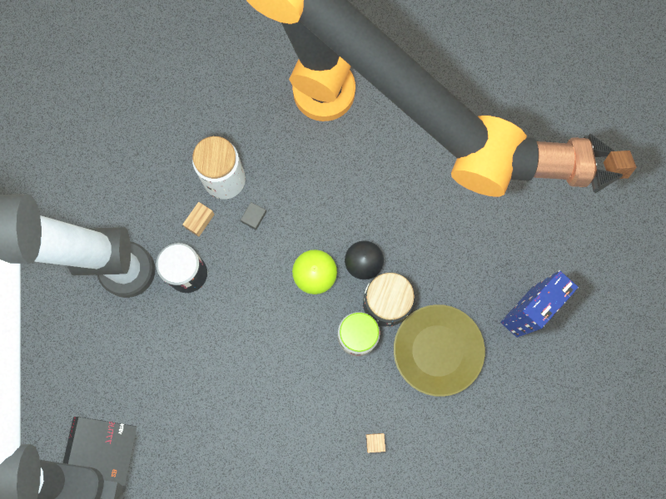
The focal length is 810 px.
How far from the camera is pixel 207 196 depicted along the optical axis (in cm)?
153.8

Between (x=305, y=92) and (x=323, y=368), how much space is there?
50.4 cm

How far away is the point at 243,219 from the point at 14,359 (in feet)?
2.152

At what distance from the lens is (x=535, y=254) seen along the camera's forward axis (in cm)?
152.0

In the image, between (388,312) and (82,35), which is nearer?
(388,312)

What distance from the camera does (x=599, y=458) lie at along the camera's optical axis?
4.757ft

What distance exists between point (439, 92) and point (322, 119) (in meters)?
0.359

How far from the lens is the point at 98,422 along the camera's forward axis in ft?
4.076

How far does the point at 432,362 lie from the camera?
1477 mm

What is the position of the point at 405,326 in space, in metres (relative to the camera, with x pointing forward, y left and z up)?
(1.472, -0.131, -0.140)

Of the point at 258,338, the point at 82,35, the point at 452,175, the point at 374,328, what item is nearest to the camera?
the point at 452,175

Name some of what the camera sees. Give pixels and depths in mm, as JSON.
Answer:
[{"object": "plate", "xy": [439, 350], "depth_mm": 1481}, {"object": "block", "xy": [620, 163], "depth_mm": 1312}]

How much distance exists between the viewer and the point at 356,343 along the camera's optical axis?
1.391 meters

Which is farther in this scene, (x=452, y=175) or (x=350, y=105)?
(x=350, y=105)

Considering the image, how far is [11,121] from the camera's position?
5.135 feet

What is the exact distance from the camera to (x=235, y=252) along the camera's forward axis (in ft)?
4.981

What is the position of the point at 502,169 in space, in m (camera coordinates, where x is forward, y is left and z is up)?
(1.267, -0.264, 0.125)

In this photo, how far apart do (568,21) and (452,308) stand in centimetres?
62.9
